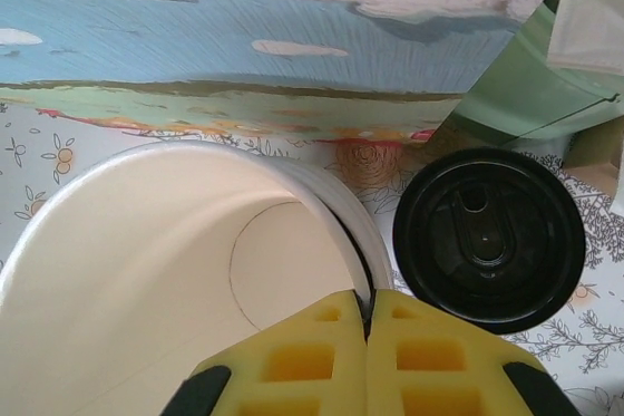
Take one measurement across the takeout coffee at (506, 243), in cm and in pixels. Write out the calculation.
Real size ≈ 9.3 cm
Edge pixels: (402, 196), (580, 276)
Size in pixels = √((580 − 402)² + (276 − 196)²) = 195 px
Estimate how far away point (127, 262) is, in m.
0.12
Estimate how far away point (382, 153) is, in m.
0.27
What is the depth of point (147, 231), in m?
0.13
